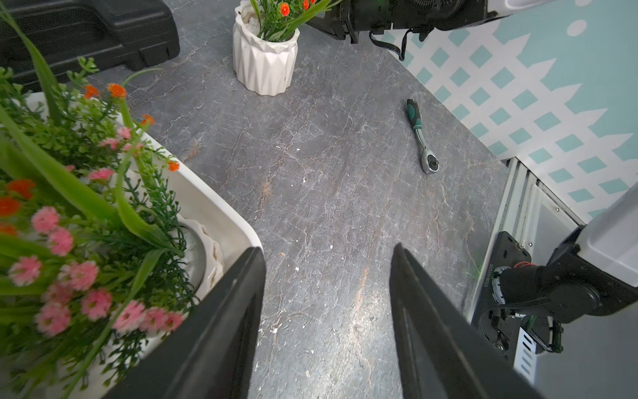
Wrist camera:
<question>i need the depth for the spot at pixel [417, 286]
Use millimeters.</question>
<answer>72 mm.</answer>
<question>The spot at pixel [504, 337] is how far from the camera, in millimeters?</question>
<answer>319 mm.</answer>
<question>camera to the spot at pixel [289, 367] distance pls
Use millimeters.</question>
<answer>232 mm.</answer>
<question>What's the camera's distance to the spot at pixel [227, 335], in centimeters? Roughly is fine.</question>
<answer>6 cm.</answer>
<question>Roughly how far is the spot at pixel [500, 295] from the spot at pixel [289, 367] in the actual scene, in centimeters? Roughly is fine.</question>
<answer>32 cm.</answer>
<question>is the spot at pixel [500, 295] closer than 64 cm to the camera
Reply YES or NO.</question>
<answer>YES.</answer>
